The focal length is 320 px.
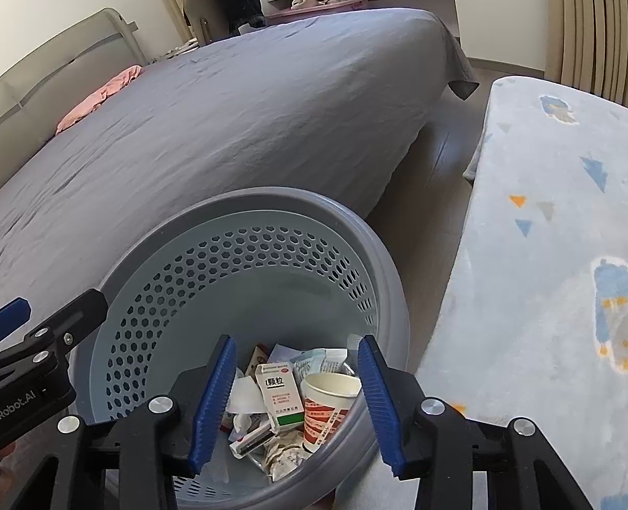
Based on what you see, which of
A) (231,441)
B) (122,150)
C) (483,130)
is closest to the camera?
(483,130)

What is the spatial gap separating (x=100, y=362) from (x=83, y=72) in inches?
86.46

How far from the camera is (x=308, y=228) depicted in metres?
0.264

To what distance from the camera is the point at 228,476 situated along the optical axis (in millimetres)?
306

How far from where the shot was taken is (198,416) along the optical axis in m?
0.072

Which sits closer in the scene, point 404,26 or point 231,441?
point 231,441

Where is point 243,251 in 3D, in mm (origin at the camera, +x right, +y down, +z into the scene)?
(-70, -4, 316)

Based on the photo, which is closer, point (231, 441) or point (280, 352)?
point (231, 441)

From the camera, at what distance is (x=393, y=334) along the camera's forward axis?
0.155 m

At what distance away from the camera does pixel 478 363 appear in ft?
0.489

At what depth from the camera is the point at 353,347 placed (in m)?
0.374

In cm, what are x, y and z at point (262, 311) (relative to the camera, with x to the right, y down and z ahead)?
(-6.2, 6.8, 37.6)

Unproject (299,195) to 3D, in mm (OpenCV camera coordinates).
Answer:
(-11, -47, 248)

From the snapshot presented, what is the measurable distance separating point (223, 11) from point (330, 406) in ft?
6.750

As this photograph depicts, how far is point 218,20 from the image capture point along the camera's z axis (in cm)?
146.6

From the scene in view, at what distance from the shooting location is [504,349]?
149 mm

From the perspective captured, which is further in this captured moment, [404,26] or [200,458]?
[404,26]

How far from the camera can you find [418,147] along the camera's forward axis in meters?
1.102

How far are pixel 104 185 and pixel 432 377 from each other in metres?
0.459

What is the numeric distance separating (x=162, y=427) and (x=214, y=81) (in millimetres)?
677

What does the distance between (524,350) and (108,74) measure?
240.4 cm

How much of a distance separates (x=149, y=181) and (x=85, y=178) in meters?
0.237

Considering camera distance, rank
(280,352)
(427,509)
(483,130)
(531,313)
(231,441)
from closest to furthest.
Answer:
(427,509) → (531,313) → (483,130) → (231,441) → (280,352)
